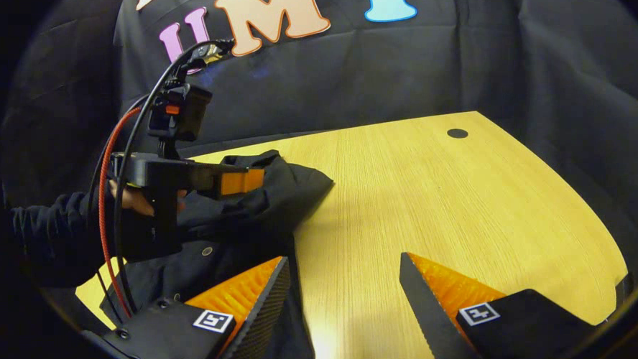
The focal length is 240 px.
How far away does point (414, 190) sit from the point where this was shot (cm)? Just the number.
37.4
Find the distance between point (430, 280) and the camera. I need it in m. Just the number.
0.103
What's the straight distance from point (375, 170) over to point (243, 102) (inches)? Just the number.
24.2
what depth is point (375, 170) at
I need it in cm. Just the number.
45.3
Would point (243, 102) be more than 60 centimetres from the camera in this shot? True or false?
true
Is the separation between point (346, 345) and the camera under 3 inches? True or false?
false
